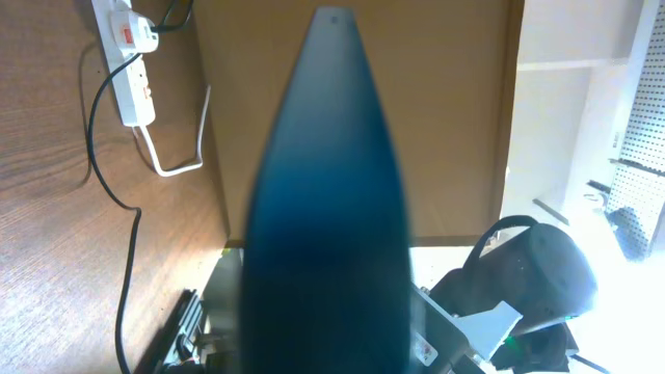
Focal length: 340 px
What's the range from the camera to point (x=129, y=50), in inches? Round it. about 18 in
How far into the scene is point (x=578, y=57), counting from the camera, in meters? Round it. about 2.16 m
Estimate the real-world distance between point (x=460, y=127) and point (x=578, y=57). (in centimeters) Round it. about 190 cm
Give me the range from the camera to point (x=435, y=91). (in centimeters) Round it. about 87 cm
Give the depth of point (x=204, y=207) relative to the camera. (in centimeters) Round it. about 81 cm
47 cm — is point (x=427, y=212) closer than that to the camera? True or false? false
